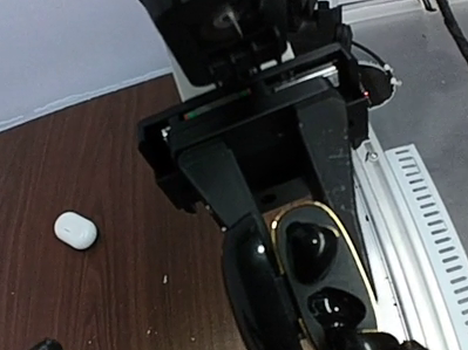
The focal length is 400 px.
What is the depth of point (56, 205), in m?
0.529
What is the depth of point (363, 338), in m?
0.094
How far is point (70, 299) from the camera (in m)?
0.429
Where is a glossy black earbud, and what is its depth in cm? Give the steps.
Pixel: (313, 242)
Edges: (312, 224), (312, 282)
Span in pixels = 282 − 224 = 58 px
Real span ≈ 1.8 cm
Depth = focal length × real span / span in pixels = 400 × 1.8 / 58 = 12.4 cm
